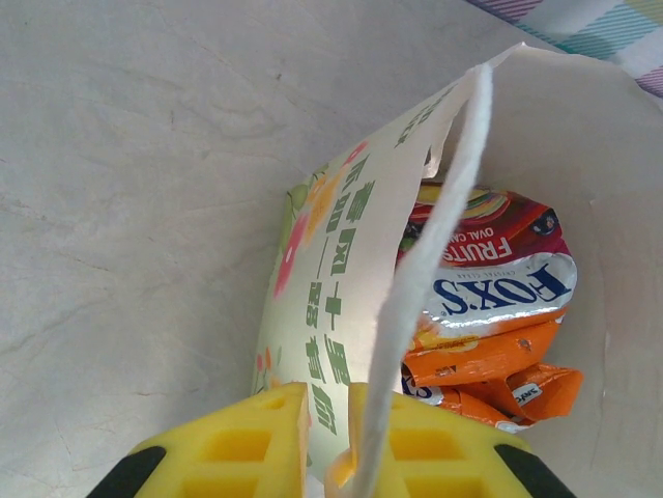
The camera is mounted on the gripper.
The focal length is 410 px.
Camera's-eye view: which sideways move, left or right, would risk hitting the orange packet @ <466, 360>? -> Right
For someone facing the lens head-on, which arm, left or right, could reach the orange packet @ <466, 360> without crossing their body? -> Left
